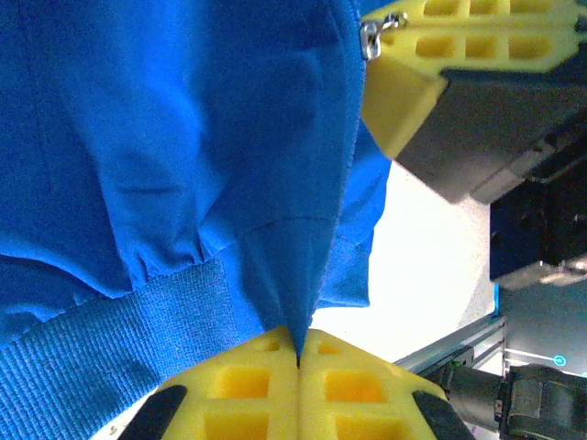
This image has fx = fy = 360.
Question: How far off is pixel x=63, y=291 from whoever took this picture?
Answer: 13.2 centimeters

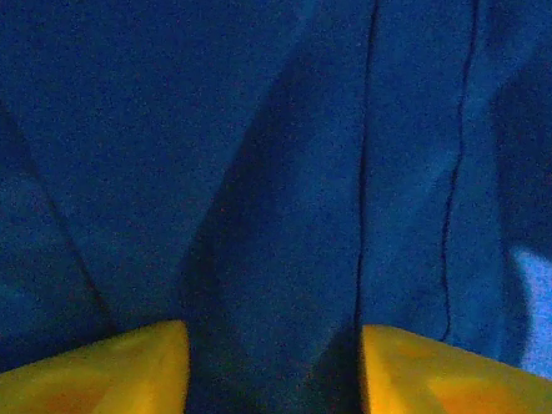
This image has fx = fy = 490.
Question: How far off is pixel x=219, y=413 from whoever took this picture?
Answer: 9.8 centimeters

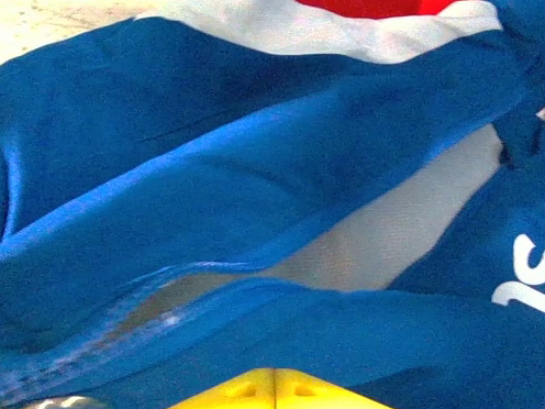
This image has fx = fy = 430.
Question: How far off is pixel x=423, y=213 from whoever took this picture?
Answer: 27.7 centimeters

